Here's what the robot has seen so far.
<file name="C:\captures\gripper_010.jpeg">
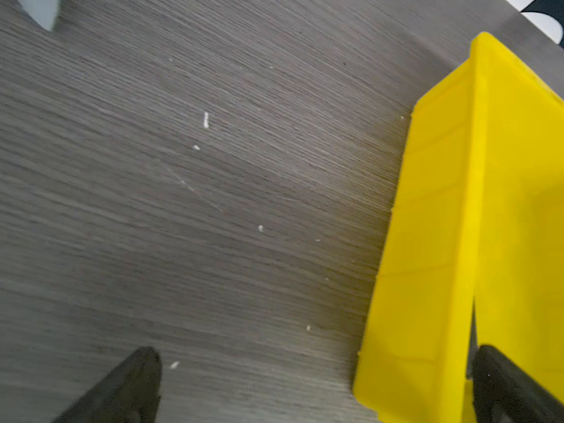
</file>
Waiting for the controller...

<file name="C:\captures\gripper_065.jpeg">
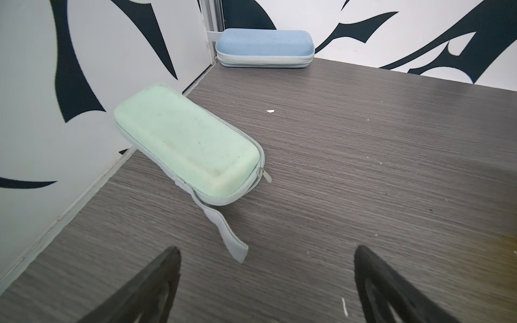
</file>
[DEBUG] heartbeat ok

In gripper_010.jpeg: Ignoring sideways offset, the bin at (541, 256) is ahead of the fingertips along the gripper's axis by 6.5 in.
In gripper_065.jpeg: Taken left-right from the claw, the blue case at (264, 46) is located 0.3 in right.
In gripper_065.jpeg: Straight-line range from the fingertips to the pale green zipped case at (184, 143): 4.7 in.
